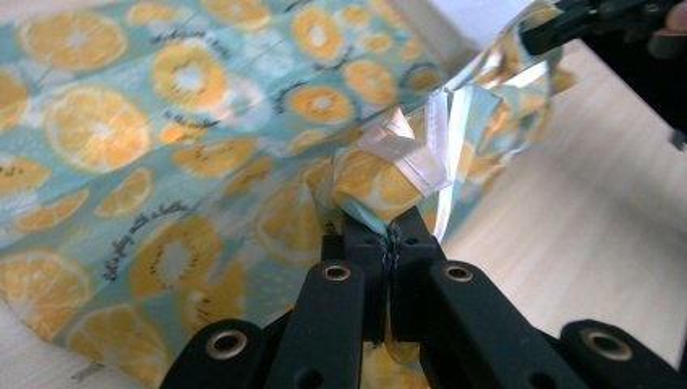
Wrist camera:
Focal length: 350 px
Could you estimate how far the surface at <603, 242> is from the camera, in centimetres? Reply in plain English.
About 33.6 cm from the camera.
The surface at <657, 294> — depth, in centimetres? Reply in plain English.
Maybe 32.8 cm.
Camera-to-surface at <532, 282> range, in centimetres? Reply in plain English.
It's roughly 27.9 cm from the lens.
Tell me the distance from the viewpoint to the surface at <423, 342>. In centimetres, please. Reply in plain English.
It's about 7.9 cm away.
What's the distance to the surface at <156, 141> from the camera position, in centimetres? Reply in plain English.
Looks like 21.5 cm.
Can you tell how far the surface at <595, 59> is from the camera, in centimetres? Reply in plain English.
Roughly 53.3 cm.
